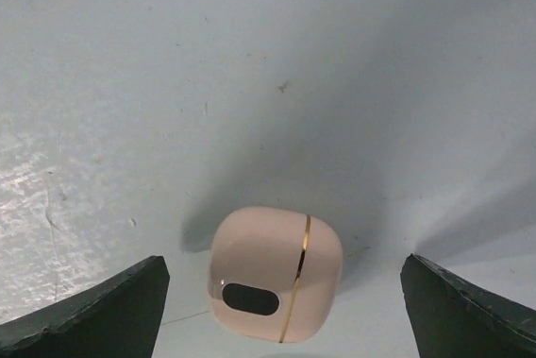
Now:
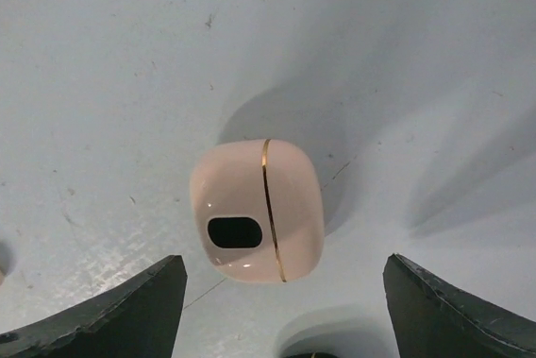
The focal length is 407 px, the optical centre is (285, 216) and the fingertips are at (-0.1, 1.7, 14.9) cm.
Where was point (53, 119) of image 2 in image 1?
[64, 122]
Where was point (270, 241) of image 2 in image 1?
[283, 315]
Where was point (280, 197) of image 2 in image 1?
[309, 282]
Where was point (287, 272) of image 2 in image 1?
[286, 338]
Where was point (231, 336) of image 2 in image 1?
out of view
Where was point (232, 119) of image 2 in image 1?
[273, 180]
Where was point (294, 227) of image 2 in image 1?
[311, 307]
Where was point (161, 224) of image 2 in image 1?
[158, 251]
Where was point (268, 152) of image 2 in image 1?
[309, 236]
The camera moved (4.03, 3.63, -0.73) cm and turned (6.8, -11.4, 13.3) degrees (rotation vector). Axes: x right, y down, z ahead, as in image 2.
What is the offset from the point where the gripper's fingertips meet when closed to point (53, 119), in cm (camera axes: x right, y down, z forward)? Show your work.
In image 1: (64, 122)
Lens distortion: small
Corrected for the turn = (64, 122) rotated by (-6.8, 11.4, -13.3) degrees = (153, 216)
Disparity in x = 153 - 53 = 100 px
Pixels from centre = 153 - 285 = -132 px
Depth = (focal length * move right - pixels from centre * move ahead) / disparity = (407 * 4.03 - (-132) * (-0.73)) / 100 = (1640.21 - 96.36) / 100 = 1543.85 / 100 = 15.4 cm
Right of the camera = (x - centre x) * depth / focal length = (53 - 285) * 15.4 / 407 = -8.8 cm
Down from the camera = (y - centre y) * depth / focal length = (119 - 216) * 15.4 / 407 = -3.7 cm
Offset = (right, down, depth) - fingertips = (-8.8, -3.7, 15.4) - (-0.1, 1.7, 14.9) = (-8.7, -5.4, 0.5) cm
Between the fingers? no
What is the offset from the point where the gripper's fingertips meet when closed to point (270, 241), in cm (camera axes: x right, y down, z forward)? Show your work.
In image 1: (283, 315)
Lens distortion: small
Corrected for the turn = (283, 315) rotated by (-6.8, 11.4, -13.3) degrees = (396, 359)
Disparity in x = 396 - 270 = 126 px
Pixels from centre = 396 - 285 = 111 px
Depth = (focal length * move right - pixels from centre * move ahead) / disparity = (407 * 4.03 - 111 * (-0.73)) / 126 = (1640.21 - (-81.03)) / 126 = 1721.24 / 126 = 13.7 cm
Right of the camera = (x - centre x) * depth / focal length = (270 - 285) * 13.7 / 407 = -0.5 cm
Down from the camera = (y - centre y) * depth / focal length = (241 - 216) * 13.7 / 407 = 0.8 cm
Offset = (right, down, depth) - fingertips = (-0.5, 0.8, 13.7) - (-0.1, 1.7, 14.9) = (-0.4, -0.9, -1.2) cm
Between the fingers? maybe
